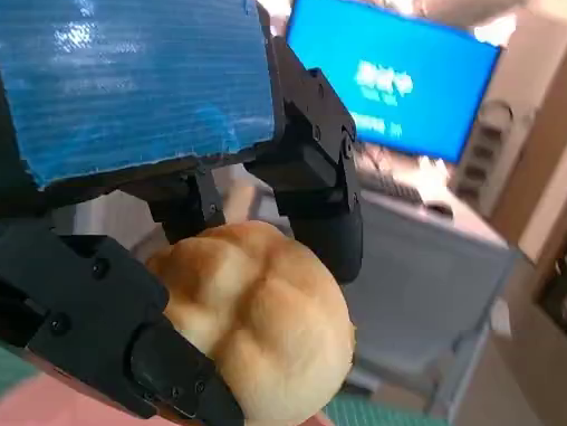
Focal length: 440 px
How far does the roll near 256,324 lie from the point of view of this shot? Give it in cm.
11.6 cm.
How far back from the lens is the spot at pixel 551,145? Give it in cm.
368.1 cm.
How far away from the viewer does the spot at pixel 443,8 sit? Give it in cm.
466.4 cm.
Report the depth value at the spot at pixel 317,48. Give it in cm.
107.3 cm.
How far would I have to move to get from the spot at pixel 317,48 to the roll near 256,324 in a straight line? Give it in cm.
105.2 cm.
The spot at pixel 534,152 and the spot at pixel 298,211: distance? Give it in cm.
439.8 cm.
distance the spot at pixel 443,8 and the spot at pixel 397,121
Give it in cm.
422.0 cm.
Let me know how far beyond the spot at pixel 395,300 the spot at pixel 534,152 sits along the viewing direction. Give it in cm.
295.6 cm.
